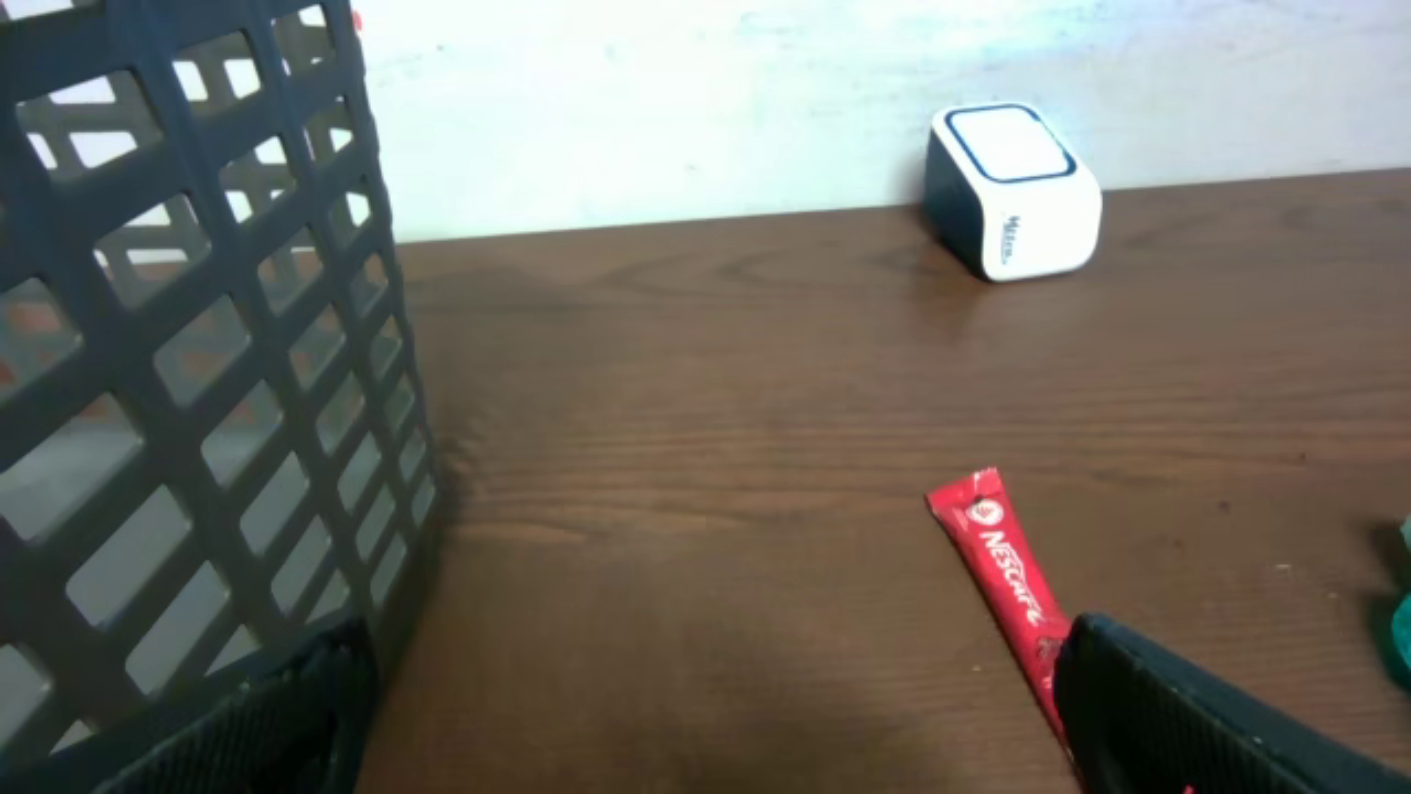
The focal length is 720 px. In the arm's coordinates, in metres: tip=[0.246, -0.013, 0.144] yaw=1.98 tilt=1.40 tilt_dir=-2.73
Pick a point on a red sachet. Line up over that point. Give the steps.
Red sachet: pixel (973, 508)
Going straight down, the gripper lands: below the picture
Gap right in the picture ≈ 0.110 m
Gap up in the picture ≈ 0.167 m
Picture right, in the arm's axes = (cos(yaw), sin(yaw)) = (cos(1.98), sin(1.98)) = (-0.398, 0.917)
Picture up, in the arm's axes = (-sin(yaw), cos(yaw)) = (-0.917, -0.398)
Move = gap right × picture right + gap up × picture up = 0.110 × (-0.398, 0.917) + 0.167 × (-0.917, -0.398) = (-0.197, 0.034) m
Target = tip + move = (0.246, -0.013) + (-0.197, 0.034) = (0.049, 0.021) m
Length of the move = √((-0.197)² + 0.034²) = 0.200 m
Lined up already (within 0.02 m)? 0.200 ≥ 0.02, so no
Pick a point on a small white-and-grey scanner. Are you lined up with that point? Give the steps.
Small white-and-grey scanner: pixel (1010, 188)
Going straight down, the gripper lands: below the picture
Gap right in the picture ≈ 0.190 m
Gap up in the picture ≈ 0.392 m
Picture right, in the arm's axes = (cos(yaw), sin(yaw)) = (cos(1.98), sin(1.98)) = (-0.398, 0.917)
Picture up, in the arm's axes = (-sin(yaw), cos(yaw)) = (-0.917, -0.398)
Move = gap right × picture right + gap up × picture up = 0.190 × (-0.398, 0.917) + 0.392 × (-0.917, -0.398) = (-0.435, 0.018) m
Target = tip + move = (0.246, -0.013) + (-0.435, 0.018) = (-0.189, 0.005) m
Length of the move = √((-0.435)² + 0.018²) = 0.435 m
Lined up (within 0.02 m)? 0.435 ≥ 0.02, so no
